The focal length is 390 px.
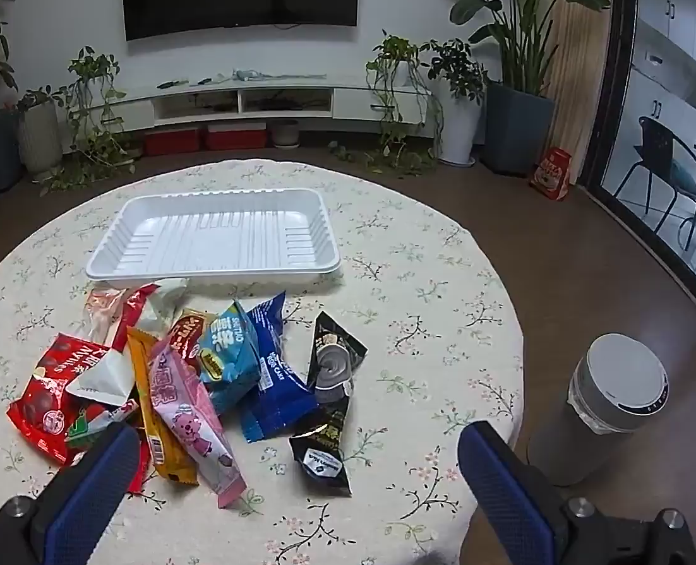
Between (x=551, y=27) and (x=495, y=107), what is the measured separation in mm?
664

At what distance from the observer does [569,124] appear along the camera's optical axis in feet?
6.61

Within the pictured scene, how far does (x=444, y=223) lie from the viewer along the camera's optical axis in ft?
1.80

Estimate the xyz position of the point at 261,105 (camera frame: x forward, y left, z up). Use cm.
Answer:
(199.5, 45.8, 101.1)

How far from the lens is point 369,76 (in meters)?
1.86

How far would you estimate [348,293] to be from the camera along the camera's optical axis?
0.41 m

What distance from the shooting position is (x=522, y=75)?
178.7 cm

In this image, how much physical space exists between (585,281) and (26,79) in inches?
125.85

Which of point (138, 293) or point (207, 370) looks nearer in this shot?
point (207, 370)

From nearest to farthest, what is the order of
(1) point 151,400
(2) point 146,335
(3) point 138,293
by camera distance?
(1) point 151,400 → (2) point 146,335 → (3) point 138,293

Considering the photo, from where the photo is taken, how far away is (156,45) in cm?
175.3

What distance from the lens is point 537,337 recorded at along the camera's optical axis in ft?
3.62

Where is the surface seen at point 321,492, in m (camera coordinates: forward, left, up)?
(0.229, 0.015, -0.138)

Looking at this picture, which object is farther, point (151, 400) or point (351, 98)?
point (351, 98)

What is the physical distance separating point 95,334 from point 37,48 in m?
2.48

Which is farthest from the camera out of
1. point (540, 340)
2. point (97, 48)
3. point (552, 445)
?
point (97, 48)

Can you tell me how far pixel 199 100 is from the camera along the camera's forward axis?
1.96 m

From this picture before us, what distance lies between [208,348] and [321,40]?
223.0 cm

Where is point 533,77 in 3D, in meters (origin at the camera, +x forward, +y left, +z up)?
(1.776, -1.065, 1.150)

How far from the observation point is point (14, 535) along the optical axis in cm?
4.1

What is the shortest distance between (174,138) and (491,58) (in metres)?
1.95

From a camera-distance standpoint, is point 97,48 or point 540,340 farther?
point 97,48

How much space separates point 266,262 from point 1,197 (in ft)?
7.84
